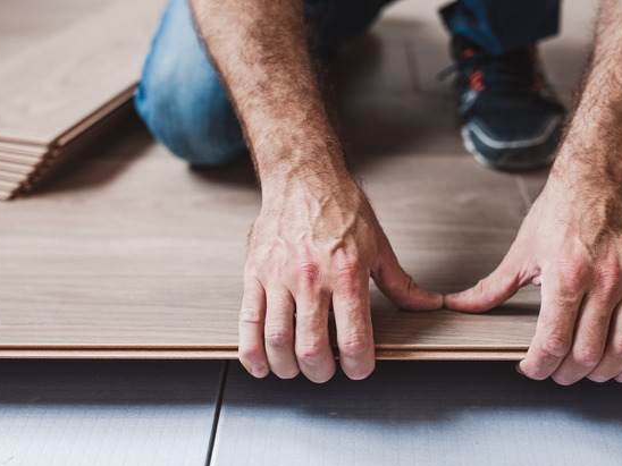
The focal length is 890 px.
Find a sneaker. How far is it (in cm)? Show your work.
Location: (506, 108)
Opposite edges: (462, 39), (540, 168)
Size in pixels = √((540 − 462)² + (168 − 39)²) = 151 px
Physical size ≈ 18.5 cm
Distance from the camera = focal length × physical size ÷ size in pixels = 890 × 18.5 ÷ 151 = 109.0 cm
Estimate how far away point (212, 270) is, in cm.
88.8
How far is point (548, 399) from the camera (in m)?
0.796
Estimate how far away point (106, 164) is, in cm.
107.9
